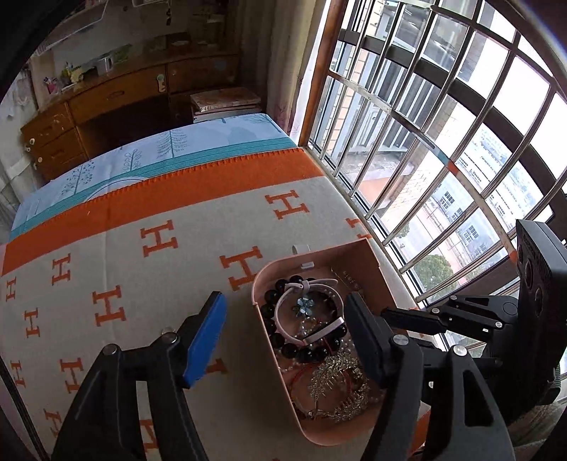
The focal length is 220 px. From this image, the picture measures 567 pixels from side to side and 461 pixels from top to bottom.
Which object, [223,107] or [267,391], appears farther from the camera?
[223,107]

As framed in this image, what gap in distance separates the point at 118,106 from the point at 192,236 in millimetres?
937

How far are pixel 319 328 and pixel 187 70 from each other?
3.417 feet

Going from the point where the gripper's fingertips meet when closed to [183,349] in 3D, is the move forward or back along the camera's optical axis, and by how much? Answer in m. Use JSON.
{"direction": "back", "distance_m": 0.059}

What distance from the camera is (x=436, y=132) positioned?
40.6 centimetres

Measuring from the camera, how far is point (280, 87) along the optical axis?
0.551 m

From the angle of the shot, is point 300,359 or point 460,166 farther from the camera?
point 460,166

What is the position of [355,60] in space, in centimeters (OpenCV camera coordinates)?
(25.2, -61.4, 52.2)

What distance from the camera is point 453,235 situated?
1.485ft

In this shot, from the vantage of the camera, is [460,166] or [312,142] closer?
[460,166]

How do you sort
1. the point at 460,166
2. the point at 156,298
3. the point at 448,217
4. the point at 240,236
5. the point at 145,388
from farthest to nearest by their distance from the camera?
1. the point at 448,217
2. the point at 460,166
3. the point at 240,236
4. the point at 156,298
5. the point at 145,388

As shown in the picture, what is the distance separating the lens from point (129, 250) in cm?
22.1

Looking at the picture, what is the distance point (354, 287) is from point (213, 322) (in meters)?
0.182

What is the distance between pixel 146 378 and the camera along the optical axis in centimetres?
6.0

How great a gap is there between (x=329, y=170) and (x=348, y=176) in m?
0.102

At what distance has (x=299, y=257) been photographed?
0.658 ft

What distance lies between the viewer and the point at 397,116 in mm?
483

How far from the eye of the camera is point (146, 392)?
0.145 meters

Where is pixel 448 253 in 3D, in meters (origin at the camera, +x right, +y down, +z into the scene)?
(0.468, 0.037, 0.481)

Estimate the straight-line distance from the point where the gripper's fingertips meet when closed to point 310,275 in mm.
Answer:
109

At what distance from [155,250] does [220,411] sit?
192 mm

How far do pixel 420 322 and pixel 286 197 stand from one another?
0.230m

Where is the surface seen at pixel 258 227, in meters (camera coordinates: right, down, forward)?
(-0.029, -0.016, 0.266)

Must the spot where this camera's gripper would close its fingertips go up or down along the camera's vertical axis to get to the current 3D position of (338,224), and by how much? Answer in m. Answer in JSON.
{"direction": "up", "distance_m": 0.057}

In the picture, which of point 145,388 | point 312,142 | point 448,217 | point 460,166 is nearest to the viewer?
point 145,388

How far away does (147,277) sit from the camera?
210mm

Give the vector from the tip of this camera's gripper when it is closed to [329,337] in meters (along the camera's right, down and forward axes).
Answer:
(0.046, 0.059, 0.063)
